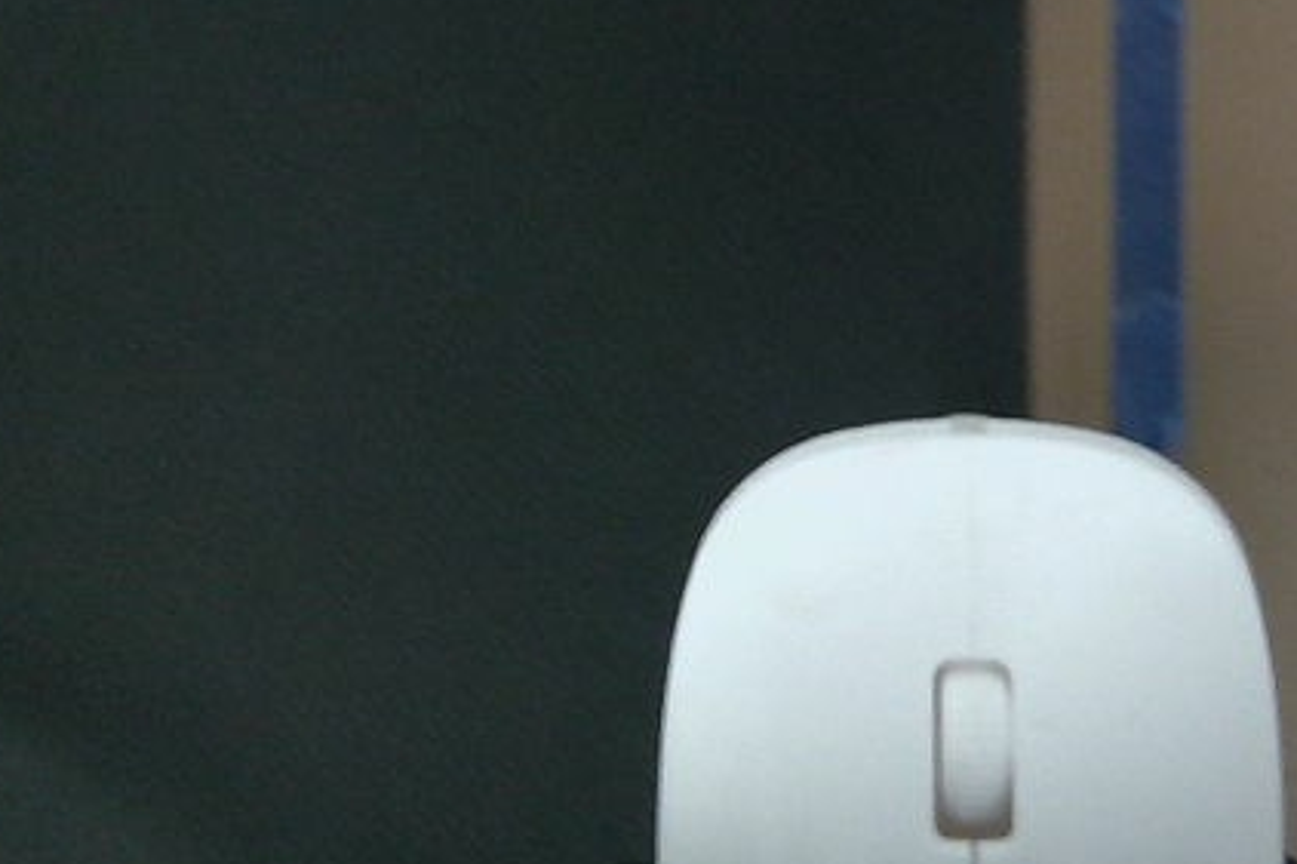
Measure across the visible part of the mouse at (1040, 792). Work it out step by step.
Actual size ≈ 5.7 cm
Endpoints: (660, 778), (1280, 801)
Apparent size = √((1280 - 660)² + (801 - 778)²) = 620 px
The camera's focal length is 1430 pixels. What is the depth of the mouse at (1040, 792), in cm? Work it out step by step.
Depth = focal length × actual size / apparent size = 1430 × 5.7 / 620 = 13.1 cm
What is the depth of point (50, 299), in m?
0.193
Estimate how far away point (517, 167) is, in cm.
19.1
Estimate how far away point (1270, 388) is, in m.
0.193
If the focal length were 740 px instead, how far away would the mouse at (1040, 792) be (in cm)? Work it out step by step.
Depth = focal length × actual size / apparent size = 740 × 5.7 / 620 = 6.8 cm
